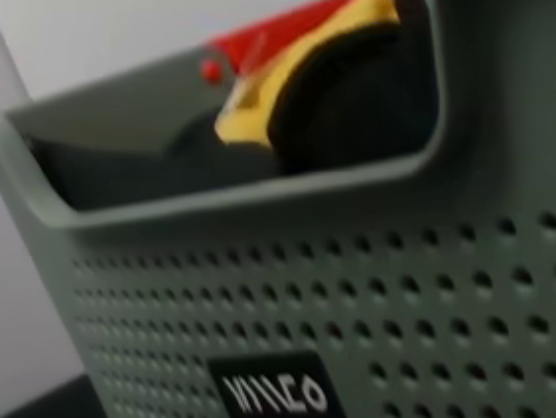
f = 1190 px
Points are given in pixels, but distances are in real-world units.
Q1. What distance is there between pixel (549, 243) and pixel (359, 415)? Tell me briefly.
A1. 9.4 centimeters

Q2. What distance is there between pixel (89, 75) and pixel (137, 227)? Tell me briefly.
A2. 49.3 centimeters

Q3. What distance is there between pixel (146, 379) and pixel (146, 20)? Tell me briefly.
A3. 40.8 centimeters

